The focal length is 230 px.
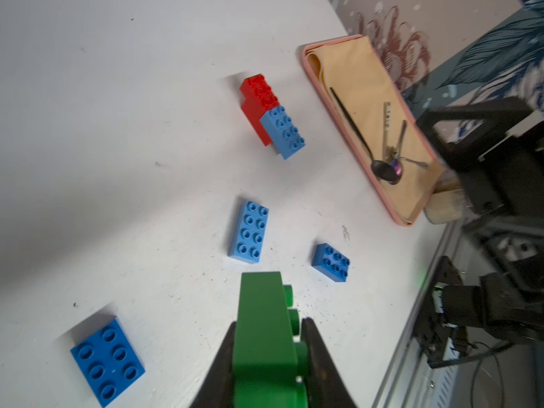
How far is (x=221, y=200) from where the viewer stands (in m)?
0.278

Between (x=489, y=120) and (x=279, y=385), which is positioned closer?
(x=279, y=385)

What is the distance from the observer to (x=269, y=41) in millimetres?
400

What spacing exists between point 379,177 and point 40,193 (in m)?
0.475

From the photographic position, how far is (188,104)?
0.289m

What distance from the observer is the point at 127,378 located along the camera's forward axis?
17.7 centimetres

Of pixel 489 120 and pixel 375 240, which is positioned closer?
pixel 489 120

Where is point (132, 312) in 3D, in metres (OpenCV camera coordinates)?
(-0.127, 0.092, 0.207)

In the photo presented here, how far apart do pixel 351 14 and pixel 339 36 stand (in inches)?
5.07

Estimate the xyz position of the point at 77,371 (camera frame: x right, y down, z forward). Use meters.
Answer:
(-0.154, 0.124, 0.180)

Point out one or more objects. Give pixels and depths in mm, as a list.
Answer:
- green brick (260, 300): 91 mm

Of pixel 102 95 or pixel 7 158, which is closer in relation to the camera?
pixel 7 158

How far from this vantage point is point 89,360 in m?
0.171

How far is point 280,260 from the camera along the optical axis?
29.9 cm

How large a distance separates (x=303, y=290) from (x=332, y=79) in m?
0.375

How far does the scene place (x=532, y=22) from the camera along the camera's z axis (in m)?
0.416

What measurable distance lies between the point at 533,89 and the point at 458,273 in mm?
368

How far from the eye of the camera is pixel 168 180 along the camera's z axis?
25.2 centimetres
